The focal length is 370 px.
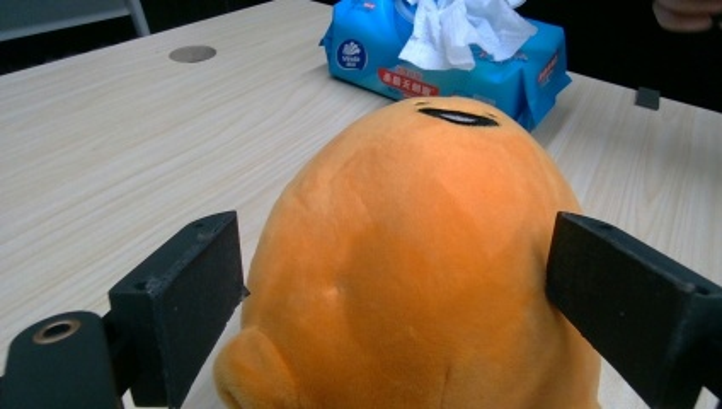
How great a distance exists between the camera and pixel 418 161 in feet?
0.282

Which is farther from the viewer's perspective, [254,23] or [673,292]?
[254,23]

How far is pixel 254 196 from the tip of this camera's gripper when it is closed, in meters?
0.156

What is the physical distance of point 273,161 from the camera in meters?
0.275

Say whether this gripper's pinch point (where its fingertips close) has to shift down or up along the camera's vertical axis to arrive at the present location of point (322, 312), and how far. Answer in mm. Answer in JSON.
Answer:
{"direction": "down", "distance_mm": 17}

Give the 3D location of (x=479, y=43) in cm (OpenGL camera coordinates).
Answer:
(8.8, 12.1, -27.5)

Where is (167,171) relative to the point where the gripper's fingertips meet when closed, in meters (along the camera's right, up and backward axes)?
(-0.147, 0.031, -0.148)

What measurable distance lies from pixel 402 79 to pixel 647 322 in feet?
0.951

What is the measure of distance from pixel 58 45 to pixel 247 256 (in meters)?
2.159

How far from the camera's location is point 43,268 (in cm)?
19.8

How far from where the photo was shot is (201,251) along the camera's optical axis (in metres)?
0.073

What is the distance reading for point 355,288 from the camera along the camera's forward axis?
0.273 ft

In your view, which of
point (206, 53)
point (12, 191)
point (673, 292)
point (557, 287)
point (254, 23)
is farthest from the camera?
point (254, 23)

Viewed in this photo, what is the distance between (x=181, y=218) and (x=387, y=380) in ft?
0.628

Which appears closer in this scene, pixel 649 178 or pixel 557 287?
pixel 557 287

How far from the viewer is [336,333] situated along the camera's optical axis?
0.083m

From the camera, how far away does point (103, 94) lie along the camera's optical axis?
33.4 cm

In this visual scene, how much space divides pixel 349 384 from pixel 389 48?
0.974ft

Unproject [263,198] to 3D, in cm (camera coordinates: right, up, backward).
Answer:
(-6.5, 0.4, -24.5)

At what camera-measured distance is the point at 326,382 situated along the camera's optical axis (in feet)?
0.272

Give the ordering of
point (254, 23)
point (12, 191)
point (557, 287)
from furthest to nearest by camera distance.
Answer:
point (254, 23) → point (12, 191) → point (557, 287)

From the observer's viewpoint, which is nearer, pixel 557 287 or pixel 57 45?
pixel 557 287

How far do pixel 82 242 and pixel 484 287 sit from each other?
0.751 feet

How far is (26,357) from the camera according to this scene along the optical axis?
51 millimetres

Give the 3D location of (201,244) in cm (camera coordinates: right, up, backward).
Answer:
(-3.2, -0.8, -7.4)

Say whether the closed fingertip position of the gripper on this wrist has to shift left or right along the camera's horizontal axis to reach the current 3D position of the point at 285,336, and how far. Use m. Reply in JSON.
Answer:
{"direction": "left", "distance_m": 0.027}

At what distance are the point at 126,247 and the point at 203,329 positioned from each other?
0.171m
